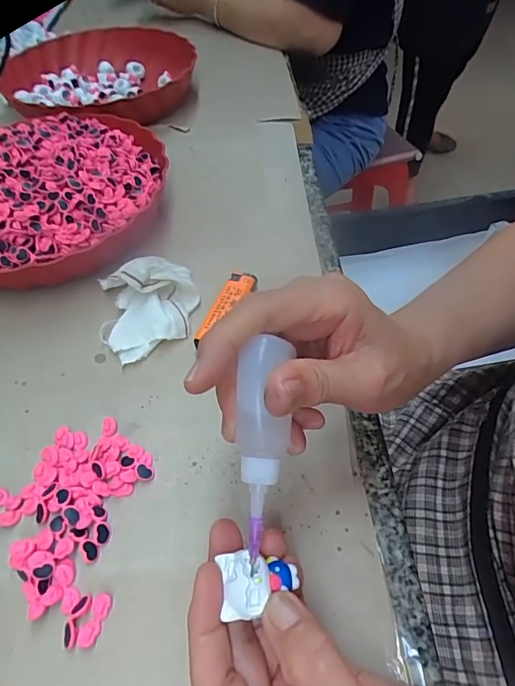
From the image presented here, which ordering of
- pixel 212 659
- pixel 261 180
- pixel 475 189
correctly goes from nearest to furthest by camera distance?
pixel 212 659 → pixel 261 180 → pixel 475 189

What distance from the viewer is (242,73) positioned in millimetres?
832

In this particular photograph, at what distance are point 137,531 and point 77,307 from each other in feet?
0.652

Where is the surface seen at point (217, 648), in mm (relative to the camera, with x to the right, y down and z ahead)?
(-16, 120, 175)

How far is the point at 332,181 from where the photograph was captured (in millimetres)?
924

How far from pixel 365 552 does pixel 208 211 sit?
0.370 meters

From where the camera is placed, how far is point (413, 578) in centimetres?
24.1

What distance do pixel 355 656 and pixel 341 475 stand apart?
0.090 meters

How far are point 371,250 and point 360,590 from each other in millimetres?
580

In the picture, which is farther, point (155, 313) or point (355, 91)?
point (355, 91)

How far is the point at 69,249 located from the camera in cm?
36.6

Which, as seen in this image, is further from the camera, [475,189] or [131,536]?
[475,189]

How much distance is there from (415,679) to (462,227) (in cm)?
65.4

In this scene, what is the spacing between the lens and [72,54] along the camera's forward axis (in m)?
0.634

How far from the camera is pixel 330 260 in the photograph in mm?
398

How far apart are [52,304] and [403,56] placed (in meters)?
1.364

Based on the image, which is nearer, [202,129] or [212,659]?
[212,659]

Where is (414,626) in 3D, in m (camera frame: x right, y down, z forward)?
(0.080, 0.145, 0.227)

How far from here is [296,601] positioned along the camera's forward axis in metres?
0.180

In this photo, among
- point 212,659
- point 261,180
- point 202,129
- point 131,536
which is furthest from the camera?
point 202,129

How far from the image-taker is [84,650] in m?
0.225

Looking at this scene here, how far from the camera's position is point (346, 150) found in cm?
90.0

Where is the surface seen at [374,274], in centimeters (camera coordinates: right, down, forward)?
(19.4, -11.2, 73.1)
